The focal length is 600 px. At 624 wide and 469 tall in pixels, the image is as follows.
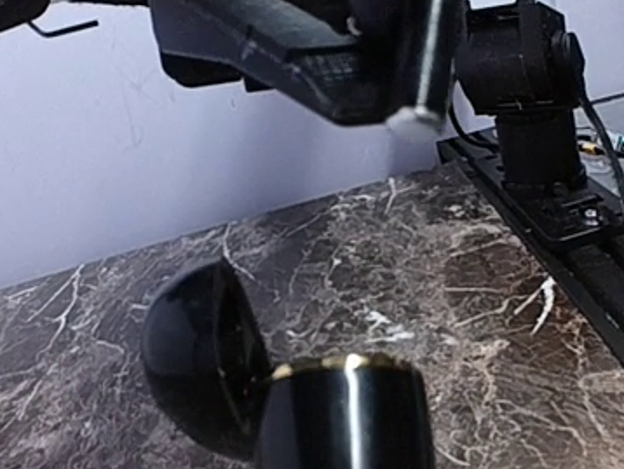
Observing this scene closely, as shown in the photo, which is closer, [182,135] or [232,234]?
[232,234]

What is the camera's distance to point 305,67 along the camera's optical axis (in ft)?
0.250

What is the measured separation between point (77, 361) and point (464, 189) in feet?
1.145

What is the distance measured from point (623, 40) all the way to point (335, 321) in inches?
20.04

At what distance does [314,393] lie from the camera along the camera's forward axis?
64 millimetres

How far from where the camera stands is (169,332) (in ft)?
0.233

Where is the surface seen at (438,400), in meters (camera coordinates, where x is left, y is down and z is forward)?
(-0.060, 0.080, 0.277)

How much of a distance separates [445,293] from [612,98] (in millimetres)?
419

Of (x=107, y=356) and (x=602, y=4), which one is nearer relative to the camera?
(x=107, y=356)

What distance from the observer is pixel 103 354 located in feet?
1.364

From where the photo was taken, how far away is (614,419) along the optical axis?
0.225 metres

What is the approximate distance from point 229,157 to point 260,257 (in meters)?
0.196

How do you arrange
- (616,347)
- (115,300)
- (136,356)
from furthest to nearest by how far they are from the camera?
1. (115,300)
2. (136,356)
3. (616,347)

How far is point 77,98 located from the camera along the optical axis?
0.632 m

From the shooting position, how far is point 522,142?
419mm

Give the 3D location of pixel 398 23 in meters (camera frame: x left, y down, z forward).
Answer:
(-0.009, -0.023, 0.063)

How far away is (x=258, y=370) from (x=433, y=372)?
24.0cm

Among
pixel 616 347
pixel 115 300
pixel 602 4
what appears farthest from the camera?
pixel 602 4

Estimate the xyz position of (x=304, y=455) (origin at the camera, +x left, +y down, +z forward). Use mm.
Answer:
(1, 23, 61)

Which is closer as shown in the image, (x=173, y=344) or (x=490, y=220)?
(x=173, y=344)

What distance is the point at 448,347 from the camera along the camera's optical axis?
31.3 cm

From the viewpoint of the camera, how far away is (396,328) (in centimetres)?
34.5

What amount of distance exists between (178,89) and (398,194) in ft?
0.884
